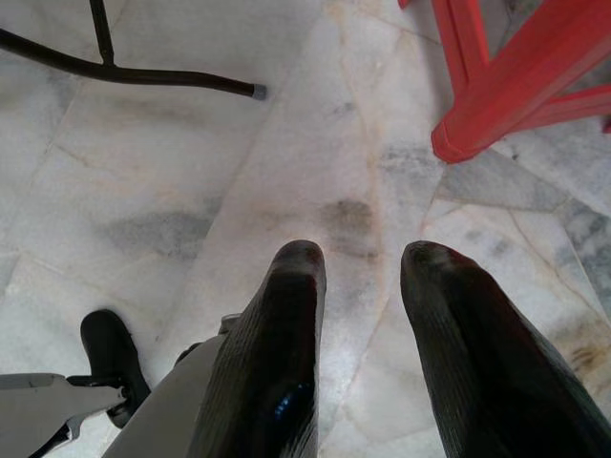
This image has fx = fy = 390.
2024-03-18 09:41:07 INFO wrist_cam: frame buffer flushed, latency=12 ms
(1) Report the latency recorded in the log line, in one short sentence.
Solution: The recorded latency is 12 ms.
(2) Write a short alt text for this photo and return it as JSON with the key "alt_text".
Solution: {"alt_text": "Two dark gripper fingers pointing over a pale marble-patterned floor, with furniture legs near the top corners."}
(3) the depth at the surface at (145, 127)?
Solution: Approximately 68.2 cm.
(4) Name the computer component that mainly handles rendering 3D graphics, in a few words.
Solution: The graphics processing unit (GPU)
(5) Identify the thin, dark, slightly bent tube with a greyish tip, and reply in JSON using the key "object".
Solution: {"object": "dark metal furniture leg"}
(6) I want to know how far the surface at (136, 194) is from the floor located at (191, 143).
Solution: It comes to 12.9 cm.
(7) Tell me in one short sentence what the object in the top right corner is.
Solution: It is part of a red stool.
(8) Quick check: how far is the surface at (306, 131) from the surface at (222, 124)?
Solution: 14.9 cm or so.
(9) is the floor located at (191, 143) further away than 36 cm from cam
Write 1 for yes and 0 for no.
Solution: 1
